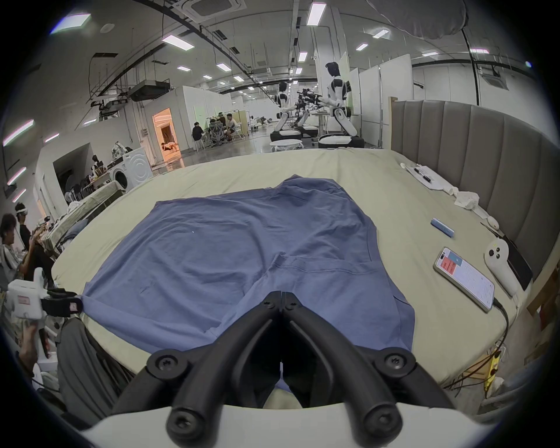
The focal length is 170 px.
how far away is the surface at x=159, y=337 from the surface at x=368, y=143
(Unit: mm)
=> about 4218 mm
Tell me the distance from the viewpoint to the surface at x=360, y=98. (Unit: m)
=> about 2.945 m
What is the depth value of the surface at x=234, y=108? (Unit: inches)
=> about 235.2 in
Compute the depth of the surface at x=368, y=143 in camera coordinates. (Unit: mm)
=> about 3156 mm
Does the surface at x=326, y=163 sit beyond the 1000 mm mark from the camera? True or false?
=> false
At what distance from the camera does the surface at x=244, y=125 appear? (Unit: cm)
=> about 606.4 cm
